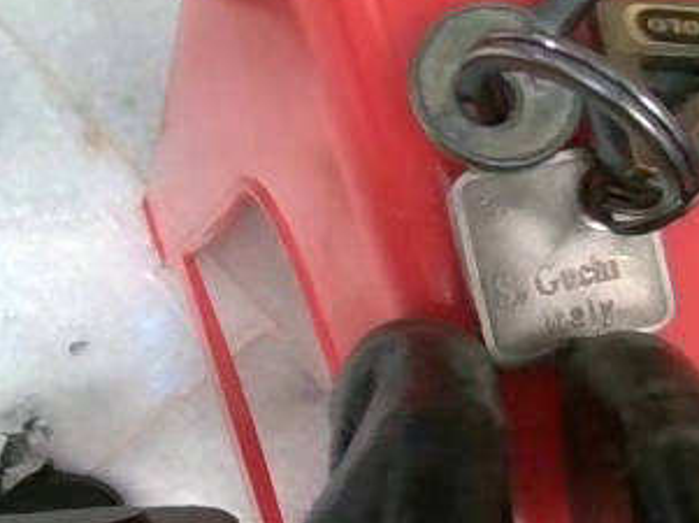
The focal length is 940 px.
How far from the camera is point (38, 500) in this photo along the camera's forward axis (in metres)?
0.527

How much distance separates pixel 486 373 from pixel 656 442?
0.064 ft

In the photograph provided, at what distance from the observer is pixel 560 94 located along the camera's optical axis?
0.333ft

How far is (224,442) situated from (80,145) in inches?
7.63

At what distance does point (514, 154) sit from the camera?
10.1cm

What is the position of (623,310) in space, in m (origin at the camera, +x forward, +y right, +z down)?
(0.102, 0.031, 0.005)

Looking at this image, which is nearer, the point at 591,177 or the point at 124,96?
the point at 591,177

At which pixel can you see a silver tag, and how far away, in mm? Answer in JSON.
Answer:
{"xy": [560, 261], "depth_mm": 102}

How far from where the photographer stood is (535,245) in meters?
0.103

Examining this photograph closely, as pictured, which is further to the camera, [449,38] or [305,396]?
[305,396]

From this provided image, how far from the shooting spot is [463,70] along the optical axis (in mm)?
101

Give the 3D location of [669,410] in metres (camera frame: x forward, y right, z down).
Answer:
(0.071, 0.025, 0.012)

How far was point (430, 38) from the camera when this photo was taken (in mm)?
104

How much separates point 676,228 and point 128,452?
488mm

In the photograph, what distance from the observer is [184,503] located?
22.04 inches

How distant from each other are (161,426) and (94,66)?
215mm

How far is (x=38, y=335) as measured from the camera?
0.559 meters

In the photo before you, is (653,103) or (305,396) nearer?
(653,103)
